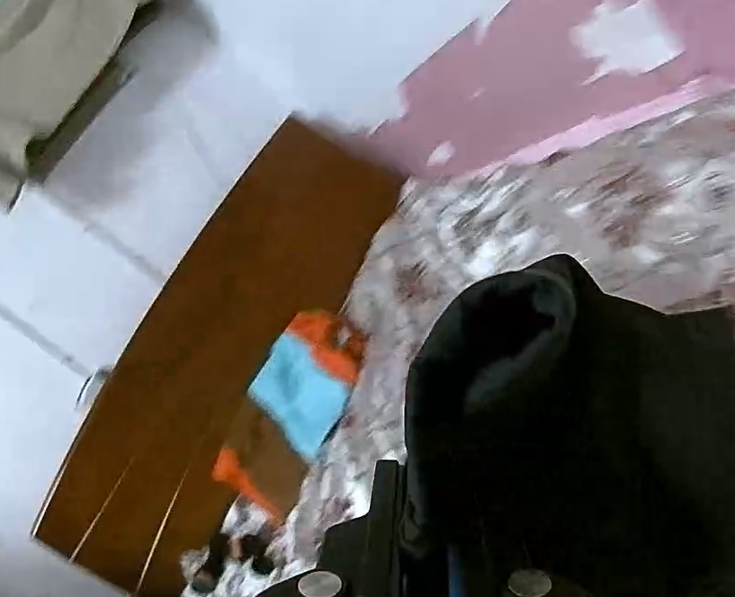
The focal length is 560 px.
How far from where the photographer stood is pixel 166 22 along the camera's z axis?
1546mm

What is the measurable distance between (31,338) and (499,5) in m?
1.438

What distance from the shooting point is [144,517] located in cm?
132.2

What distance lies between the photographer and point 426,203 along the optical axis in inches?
56.59

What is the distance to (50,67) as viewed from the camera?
1267 mm

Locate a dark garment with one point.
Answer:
[632, 430]

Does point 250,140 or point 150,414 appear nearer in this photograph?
point 150,414

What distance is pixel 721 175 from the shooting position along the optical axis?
629mm

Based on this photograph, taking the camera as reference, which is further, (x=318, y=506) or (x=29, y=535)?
(x=29, y=535)

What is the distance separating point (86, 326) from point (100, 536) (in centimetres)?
57.7

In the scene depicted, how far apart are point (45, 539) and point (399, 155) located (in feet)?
5.007

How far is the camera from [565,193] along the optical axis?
920mm

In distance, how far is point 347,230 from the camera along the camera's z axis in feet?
5.450

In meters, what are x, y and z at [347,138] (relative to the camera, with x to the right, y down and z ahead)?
(-0.069, -0.524, 1.751)

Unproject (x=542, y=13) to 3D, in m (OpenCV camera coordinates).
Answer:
(0.336, -0.575, 0.958)

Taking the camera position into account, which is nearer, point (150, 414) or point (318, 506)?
point (318, 506)

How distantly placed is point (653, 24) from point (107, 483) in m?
1.638

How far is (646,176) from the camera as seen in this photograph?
747mm
